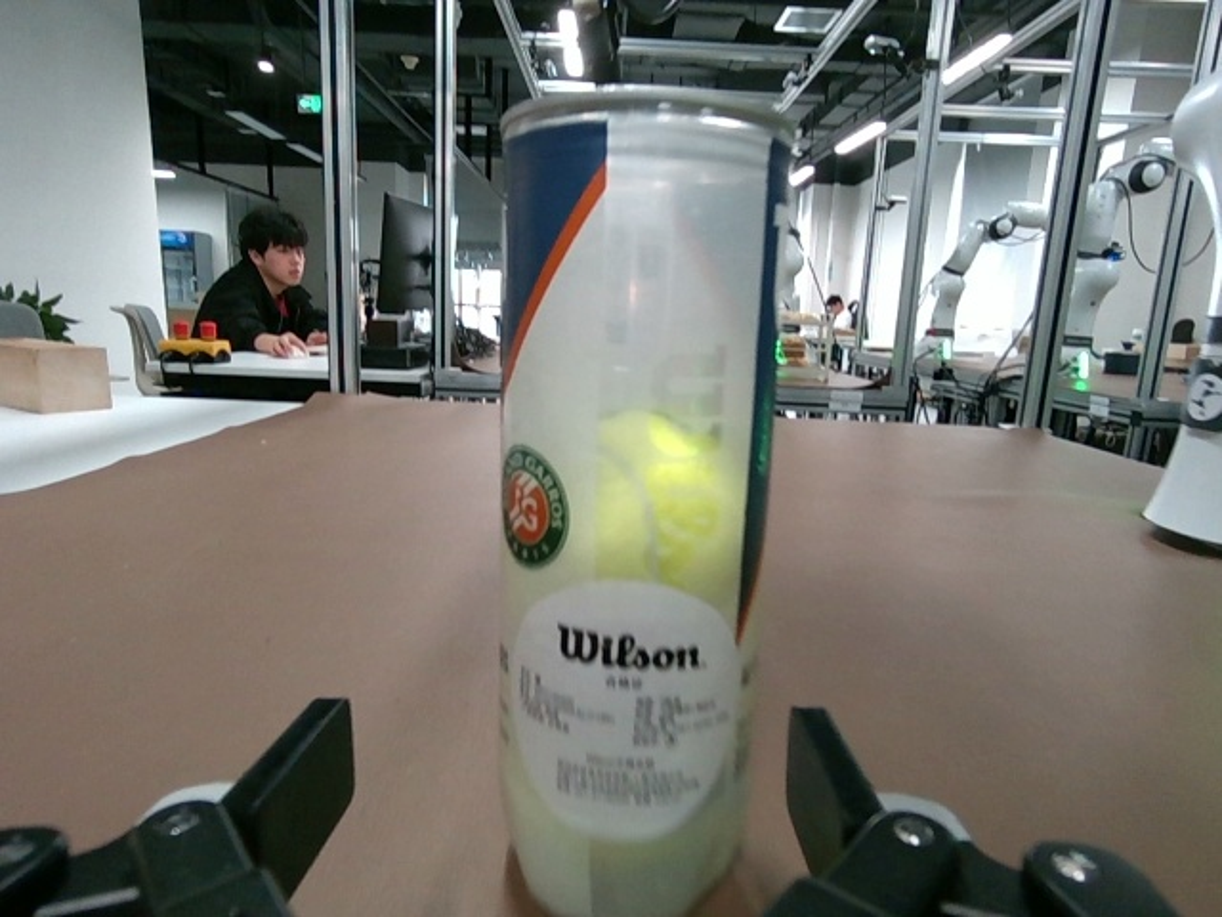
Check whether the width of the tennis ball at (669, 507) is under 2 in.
Yes

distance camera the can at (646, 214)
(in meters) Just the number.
0.158

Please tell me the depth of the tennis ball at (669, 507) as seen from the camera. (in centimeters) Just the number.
17.3

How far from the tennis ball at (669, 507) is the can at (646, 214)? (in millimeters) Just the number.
65

